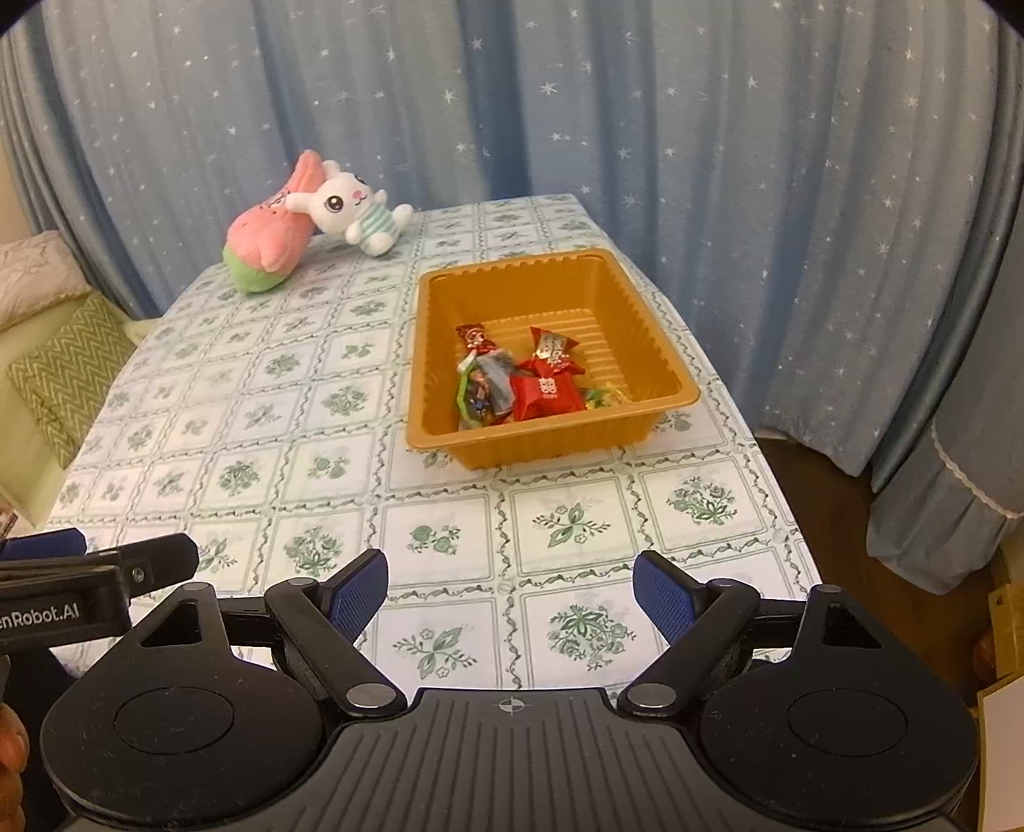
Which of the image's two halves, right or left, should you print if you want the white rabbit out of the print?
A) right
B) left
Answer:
A) right
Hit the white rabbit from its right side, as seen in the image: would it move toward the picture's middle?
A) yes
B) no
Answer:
B) no
